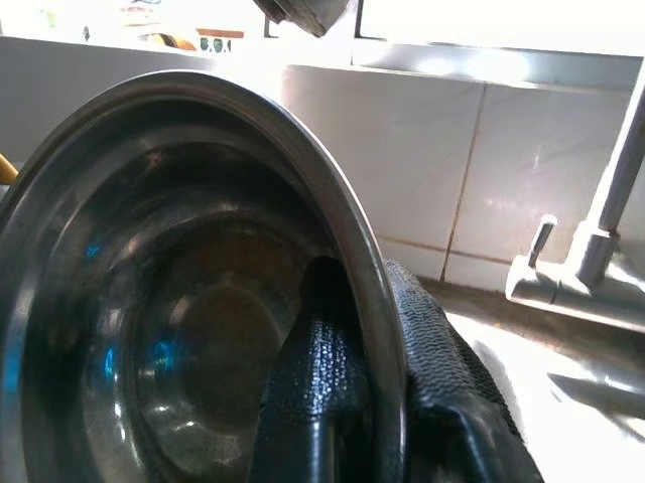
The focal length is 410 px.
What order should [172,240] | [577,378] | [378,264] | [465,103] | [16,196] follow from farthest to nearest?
[465,103] > [577,378] > [172,240] > [16,196] > [378,264]

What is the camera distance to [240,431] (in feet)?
0.42

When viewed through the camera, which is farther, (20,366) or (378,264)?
(20,366)

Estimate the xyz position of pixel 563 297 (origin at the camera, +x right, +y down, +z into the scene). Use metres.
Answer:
(0.154, 0.038, 0.257)

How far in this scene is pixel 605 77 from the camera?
1.137 feet

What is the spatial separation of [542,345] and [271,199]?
283 millimetres

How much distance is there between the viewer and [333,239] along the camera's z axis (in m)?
0.07

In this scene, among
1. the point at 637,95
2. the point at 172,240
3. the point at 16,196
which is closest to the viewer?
the point at 16,196

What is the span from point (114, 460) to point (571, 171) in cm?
35.8

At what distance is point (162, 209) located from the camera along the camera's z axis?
0.434ft

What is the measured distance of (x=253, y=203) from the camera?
123mm

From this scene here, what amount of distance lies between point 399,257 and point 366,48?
208mm

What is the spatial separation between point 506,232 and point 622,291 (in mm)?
118

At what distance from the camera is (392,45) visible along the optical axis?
0.40 meters

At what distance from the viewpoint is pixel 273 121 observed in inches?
2.73

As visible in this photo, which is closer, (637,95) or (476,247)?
(637,95)

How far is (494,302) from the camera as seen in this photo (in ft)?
1.20

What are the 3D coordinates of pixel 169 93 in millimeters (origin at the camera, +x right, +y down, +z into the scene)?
(-32, -30, 86)

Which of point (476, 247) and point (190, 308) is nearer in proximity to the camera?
point (190, 308)

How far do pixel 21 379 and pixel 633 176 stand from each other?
0.30 m

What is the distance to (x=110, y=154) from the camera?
0.11m

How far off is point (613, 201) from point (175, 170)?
246 millimetres

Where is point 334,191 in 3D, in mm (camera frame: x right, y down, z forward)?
(2, -7, 63)
